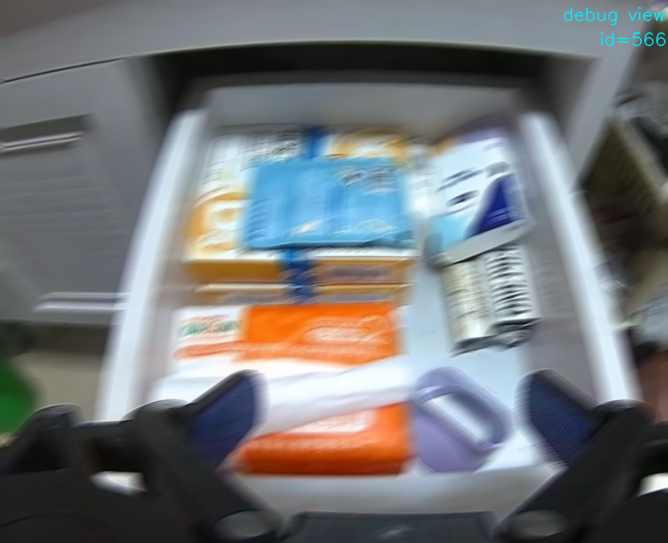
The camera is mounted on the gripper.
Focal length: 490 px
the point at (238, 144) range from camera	343 mm
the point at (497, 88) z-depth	314 mm
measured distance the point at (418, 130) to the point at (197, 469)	317 mm
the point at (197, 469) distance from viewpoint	73 mm
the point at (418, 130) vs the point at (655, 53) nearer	the point at (418, 130)
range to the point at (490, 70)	337 mm
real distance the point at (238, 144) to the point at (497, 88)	190 mm
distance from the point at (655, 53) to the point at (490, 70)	284 mm
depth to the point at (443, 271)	349 mm
